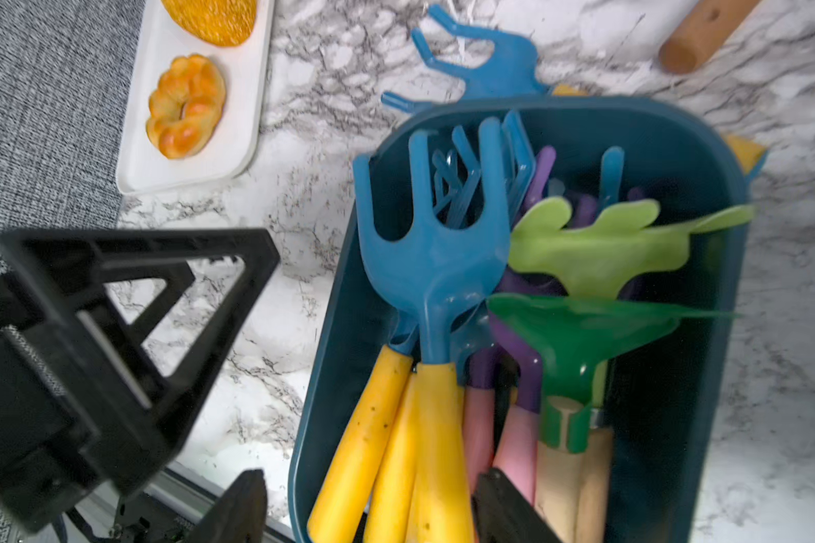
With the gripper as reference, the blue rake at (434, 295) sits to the right.
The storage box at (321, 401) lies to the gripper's left.
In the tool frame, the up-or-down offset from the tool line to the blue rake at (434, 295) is 1.9cm up.
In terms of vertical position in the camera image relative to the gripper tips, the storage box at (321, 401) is further up.
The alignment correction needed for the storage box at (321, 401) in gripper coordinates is 2.8cm left and 4.8cm down.
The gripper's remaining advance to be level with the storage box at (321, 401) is 8.6cm.
